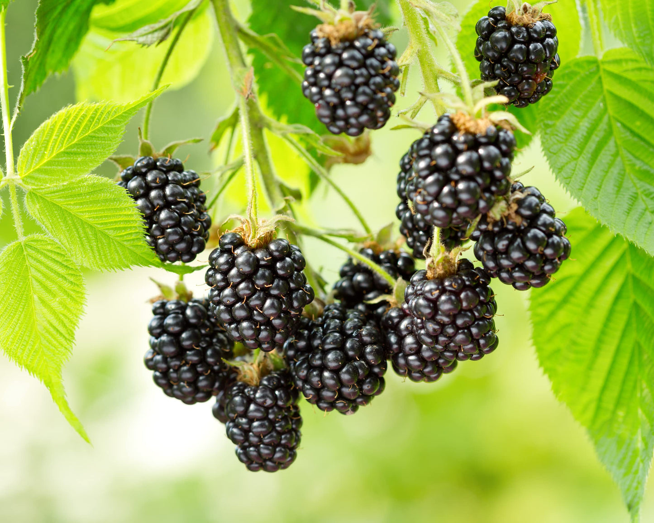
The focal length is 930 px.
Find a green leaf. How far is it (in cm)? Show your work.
Position in the image: (75, 140)
Opposite edges: (19, 174), (164, 87)
Size in the image = sqrt((164 - 19)^2 + (174 - 87)^2) = 169 px
Actual size: about 3.3 cm
Depth = focal length * actual size / size in the image = 930 * 3.3 / 169 = 18.2 cm
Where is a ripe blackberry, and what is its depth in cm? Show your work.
Position in the image: (257, 290)
Opposite edges: (235, 233), (279, 346)
Size in the image = sqrt((279 - 235)^2 + (346 - 233)^2) = 121 px
Actual size: about 2.4 cm
Depth = focal length * actual size / size in the image = 930 * 2.4 / 121 = 18.4 cm
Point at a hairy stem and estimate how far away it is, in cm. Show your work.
Position in the image: (161, 71)
Opposite edges: (143, 138), (192, 10)
Size in the image = sqrt((192 - 143)^2 + (138 - 10)^2) = 137 px
Actual size: about 3.2 cm
Depth = focal length * actual size / size in the image = 930 * 3.2 / 137 = 21.7 cm
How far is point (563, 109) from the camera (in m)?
0.209
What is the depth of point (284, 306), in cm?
18.1
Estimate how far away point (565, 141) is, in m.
0.208
